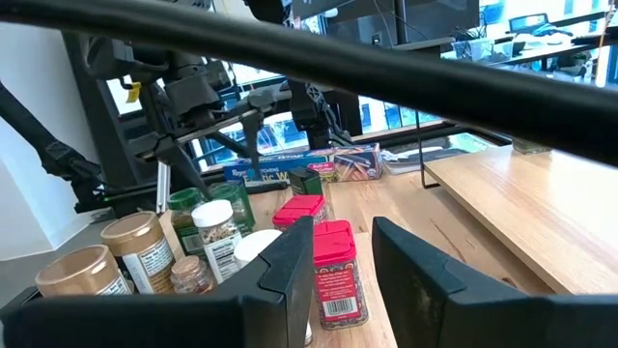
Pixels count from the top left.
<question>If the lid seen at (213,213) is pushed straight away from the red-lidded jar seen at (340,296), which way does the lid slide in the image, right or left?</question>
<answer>left</answer>
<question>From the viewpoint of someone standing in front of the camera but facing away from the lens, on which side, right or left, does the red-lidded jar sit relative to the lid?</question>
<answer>right</answer>
